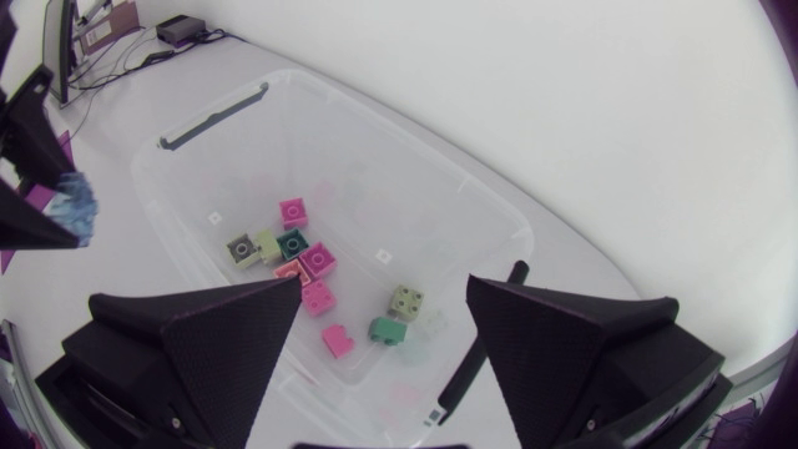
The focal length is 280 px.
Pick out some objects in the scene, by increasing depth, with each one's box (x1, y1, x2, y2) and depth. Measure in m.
1. pink toy brick: [322, 324, 354, 359], 0.259 m
2. green toy brick: [369, 317, 406, 345], 0.268 m
3. clear plastic bin: [132, 70, 534, 445], 0.275 m
4. pink toy brick: [302, 279, 337, 317], 0.288 m
5. green toy brick: [227, 234, 259, 269], 0.291 m
6. green toy brick: [253, 229, 282, 263], 0.293 m
7. green toy brick: [389, 286, 424, 322], 0.300 m
8. pink toy brick: [273, 259, 310, 287], 0.302 m
9. pink toy brick: [299, 242, 337, 279], 0.312 m
10. green toy brick: [277, 228, 308, 261], 0.316 m
11. pink toy brick: [279, 198, 308, 229], 0.340 m

